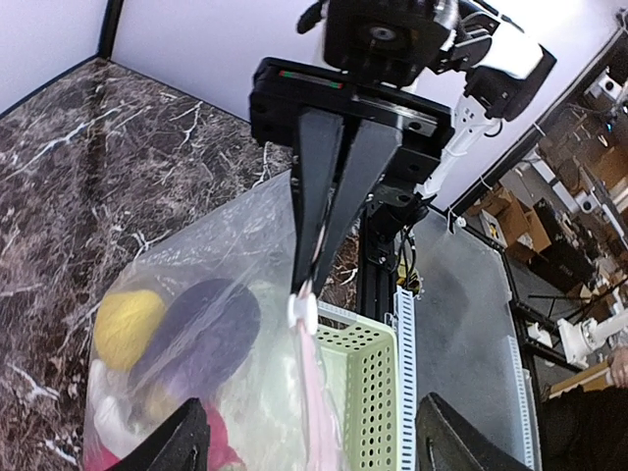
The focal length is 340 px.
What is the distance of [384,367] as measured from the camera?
1.334ft

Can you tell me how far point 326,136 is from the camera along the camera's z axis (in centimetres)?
13.9

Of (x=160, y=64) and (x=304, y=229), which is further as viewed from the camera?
(x=160, y=64)

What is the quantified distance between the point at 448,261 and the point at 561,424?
0.604 meters

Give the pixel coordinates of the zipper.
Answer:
(321, 397)

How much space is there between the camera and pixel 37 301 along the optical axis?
299 millimetres

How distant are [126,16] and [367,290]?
811mm

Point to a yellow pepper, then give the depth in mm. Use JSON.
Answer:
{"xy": [129, 325], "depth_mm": 231}

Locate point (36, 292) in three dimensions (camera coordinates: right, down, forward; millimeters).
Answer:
(-317, 66, 304)

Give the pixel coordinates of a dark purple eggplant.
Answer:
(201, 335)

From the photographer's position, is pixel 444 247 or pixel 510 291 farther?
pixel 510 291

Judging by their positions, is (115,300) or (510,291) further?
(510,291)

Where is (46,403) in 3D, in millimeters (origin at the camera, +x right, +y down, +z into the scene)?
(-268, 173, 246)

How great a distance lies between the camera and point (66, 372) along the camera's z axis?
27.7 centimetres

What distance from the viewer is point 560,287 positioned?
3.100m

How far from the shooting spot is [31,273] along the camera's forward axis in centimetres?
31.2

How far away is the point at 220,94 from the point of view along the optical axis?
0.720 metres

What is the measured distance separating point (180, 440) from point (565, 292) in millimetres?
4406

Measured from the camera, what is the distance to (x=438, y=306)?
634 mm

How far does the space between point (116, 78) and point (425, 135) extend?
702 millimetres
